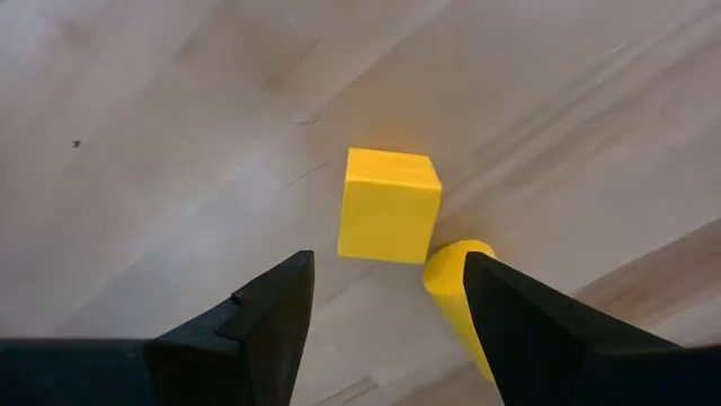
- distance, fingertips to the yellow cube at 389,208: 1.9 cm
